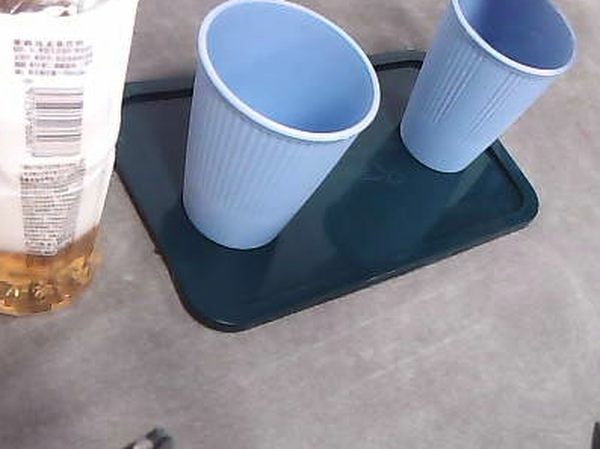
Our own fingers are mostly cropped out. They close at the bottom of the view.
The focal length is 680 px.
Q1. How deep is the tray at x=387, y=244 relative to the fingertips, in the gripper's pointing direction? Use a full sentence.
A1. The forward offset of the tray at x=387, y=244 from the gripper's fingertips along the gripper's pointing direction is 296 mm.

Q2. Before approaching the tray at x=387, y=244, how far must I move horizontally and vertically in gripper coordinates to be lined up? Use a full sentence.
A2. In the gripper frame, pointing the fingers straight at the tray at x=387, y=244 calls for a shift of 1 mm right and 55 mm down.

